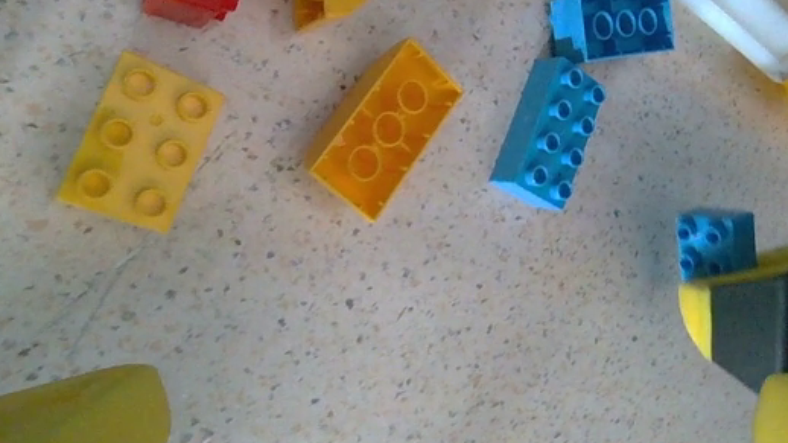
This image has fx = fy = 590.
As pictured, are the gripper fingers to the right or the left of the blue brick at 552,124?
(A) right
(B) left
(B)
In the direction the gripper is pointing, would moving 9.9 centimeters leave the fingertips short of the yellow lego at 384,124?
(A) No
(B) Yes
(B)
Which side should the gripper move toward to increase its distance from the yellow lego at 384,124?
(A) left
(B) right
(B)
If the gripper moves 30 centimeters forward, will its fingertips undershoot the blue brick at 552,124?
(A) No
(B) Yes
(A)
